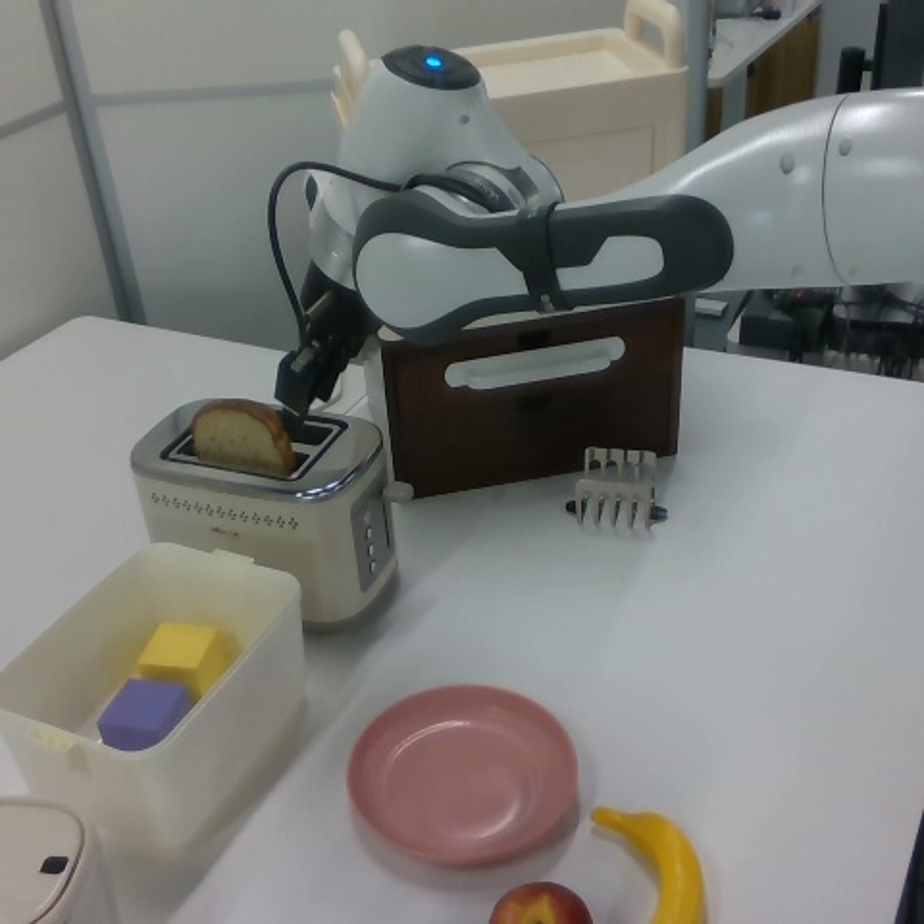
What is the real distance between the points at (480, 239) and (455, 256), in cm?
2.1
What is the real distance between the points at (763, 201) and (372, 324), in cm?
37.4
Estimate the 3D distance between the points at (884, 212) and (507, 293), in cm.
22.3
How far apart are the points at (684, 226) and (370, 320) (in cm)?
33.7
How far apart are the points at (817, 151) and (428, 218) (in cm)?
23.5
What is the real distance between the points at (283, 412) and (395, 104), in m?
0.322
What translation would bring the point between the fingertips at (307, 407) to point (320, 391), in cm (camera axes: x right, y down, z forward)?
1.1, -1.5, 1.5
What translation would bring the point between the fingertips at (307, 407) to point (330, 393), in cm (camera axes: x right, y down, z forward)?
2.0, -1.3, 1.1
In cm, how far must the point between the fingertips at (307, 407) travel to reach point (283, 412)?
4.1
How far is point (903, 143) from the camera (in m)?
0.626
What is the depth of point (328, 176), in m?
0.946
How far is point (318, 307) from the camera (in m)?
0.946
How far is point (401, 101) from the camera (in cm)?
80.2
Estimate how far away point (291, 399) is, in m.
0.997
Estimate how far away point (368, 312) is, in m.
0.943
